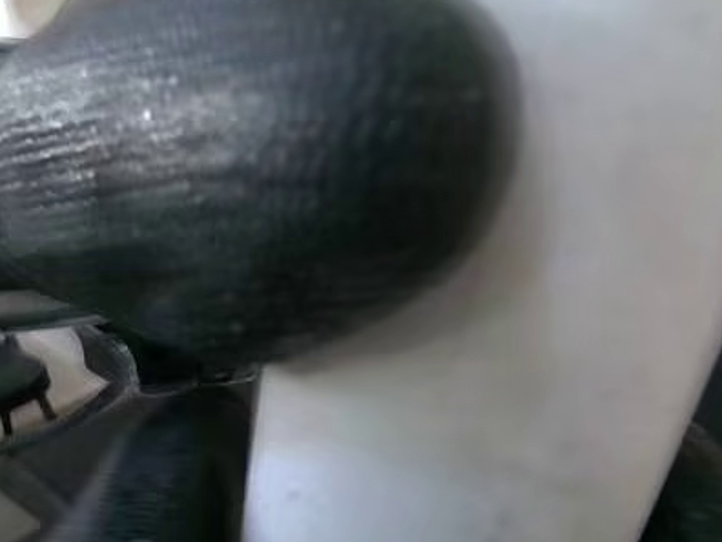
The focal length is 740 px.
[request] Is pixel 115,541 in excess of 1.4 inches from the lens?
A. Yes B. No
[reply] A. Yes
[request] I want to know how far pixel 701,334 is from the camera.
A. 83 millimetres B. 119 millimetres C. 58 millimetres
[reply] C. 58 millimetres
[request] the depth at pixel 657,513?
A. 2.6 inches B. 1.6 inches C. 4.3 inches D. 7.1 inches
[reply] A. 2.6 inches
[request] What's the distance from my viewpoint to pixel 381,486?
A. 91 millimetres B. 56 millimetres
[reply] B. 56 millimetres
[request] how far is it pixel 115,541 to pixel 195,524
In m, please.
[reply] 0.007 metres
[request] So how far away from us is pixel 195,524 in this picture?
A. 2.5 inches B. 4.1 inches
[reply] A. 2.5 inches
